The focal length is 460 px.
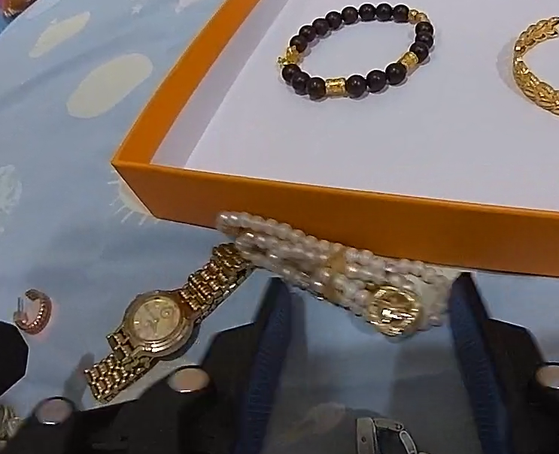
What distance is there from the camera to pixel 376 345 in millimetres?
120

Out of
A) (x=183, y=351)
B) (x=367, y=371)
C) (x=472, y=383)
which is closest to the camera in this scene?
(x=472, y=383)

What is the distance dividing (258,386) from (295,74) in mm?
130

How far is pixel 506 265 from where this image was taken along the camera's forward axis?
114 millimetres

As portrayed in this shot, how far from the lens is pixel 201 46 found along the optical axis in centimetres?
17.9

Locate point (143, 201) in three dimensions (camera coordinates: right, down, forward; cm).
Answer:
(-4.8, -0.8, 16.0)

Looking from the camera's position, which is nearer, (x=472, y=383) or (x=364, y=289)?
(x=472, y=383)

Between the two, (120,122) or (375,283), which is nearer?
(375,283)

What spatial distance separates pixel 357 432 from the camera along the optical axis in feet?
0.336

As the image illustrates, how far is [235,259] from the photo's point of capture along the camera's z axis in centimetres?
14.6

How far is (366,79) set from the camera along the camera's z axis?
0.555 ft

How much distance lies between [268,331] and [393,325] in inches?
1.34

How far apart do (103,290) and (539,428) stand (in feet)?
0.465

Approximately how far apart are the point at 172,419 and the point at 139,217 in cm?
10.9

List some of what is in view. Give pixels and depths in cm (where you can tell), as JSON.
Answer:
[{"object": "pearl bracelet", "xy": [338, 265]}, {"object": "orange tray", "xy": [443, 213], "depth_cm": 10.4}, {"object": "beaded bracelet", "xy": [360, 55]}]

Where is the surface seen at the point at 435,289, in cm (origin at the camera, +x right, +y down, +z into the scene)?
(4.0, 1.7, 11.8)

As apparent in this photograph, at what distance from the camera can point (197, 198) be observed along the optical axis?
0.467ft

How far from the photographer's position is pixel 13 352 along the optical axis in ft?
0.370
